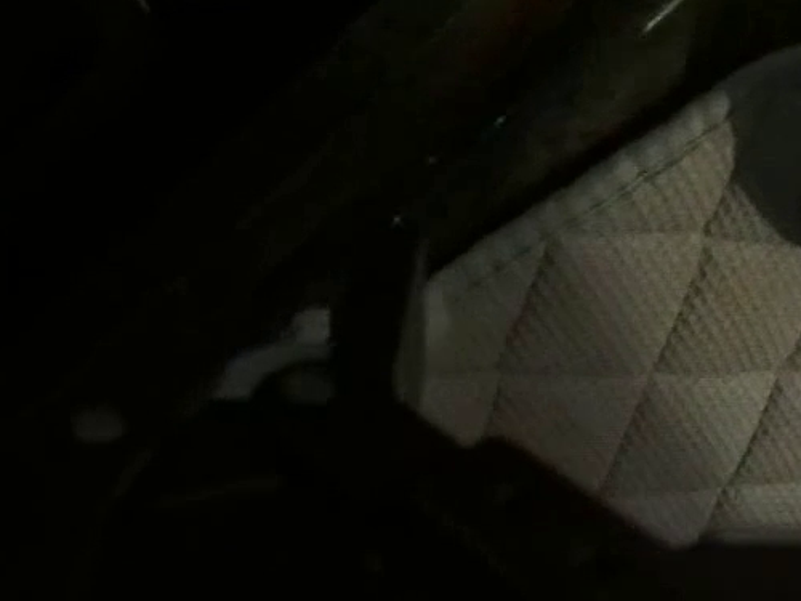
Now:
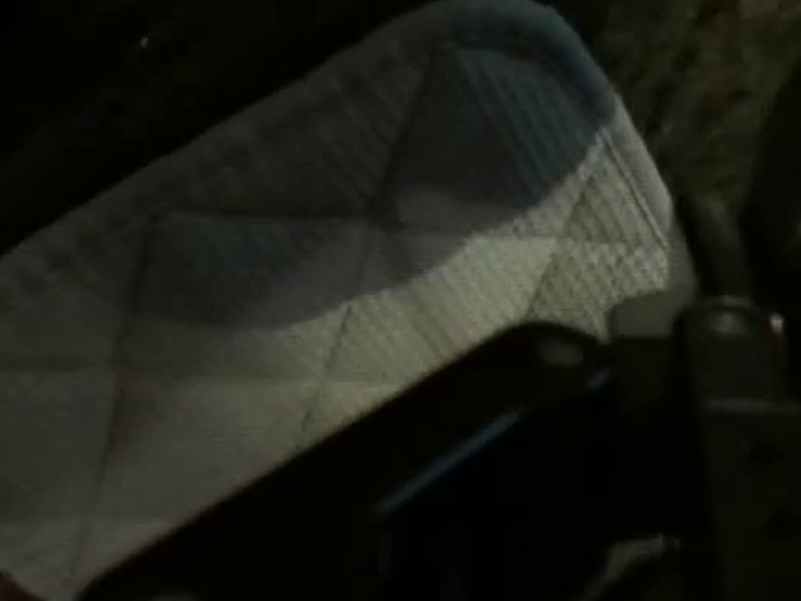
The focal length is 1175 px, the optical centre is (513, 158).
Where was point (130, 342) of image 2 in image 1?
[518, 345]
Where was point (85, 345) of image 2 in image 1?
[484, 349]
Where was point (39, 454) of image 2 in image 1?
hidden
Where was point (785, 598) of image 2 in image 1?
on the gripper
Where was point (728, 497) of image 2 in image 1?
on the gripper
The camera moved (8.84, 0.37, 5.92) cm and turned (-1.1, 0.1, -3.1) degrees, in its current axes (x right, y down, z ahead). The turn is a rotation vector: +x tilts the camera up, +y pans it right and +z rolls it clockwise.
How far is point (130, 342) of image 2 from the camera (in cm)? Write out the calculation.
Same point in image 1: (518, 345)
Lens distortion: small
Without the rotation = (518, 345) rotated by (1.1, -0.1, 3.1) degrees = (506, 322)
Disparity in x = 506 − 130 = 376 px
Pixels from centre = 506 − 513 = -7 px
Depth = (focal length × move right − pixels from centre × move ahead) ÷ disparity = (1175 × 8.84 − (-7) × 5.92) ÷ 376 = (10387 − (-41.44)) ÷ 376 = 10428.44 ÷ 376 = 27.7 cm
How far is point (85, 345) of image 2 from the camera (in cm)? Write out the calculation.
Same point in image 1: (484, 349)
Lens distortion: small
Without the rotation = (484, 349) rotated by (1.1, -0.1, 3.1) degrees = (472, 324)
Disparity in x = 472 − 85 = 387 px
Pixels from centre = 472 − 513 = -41 px
Depth = (focal length × move right − pixels from centre × move ahead) ÷ disparity = (1175 × 8.84 − (-41) × 5.92) ÷ 387 = (10387 − (-242.72)) ÷ 387 = 10629.72 ÷ 387 = 27.5 cm
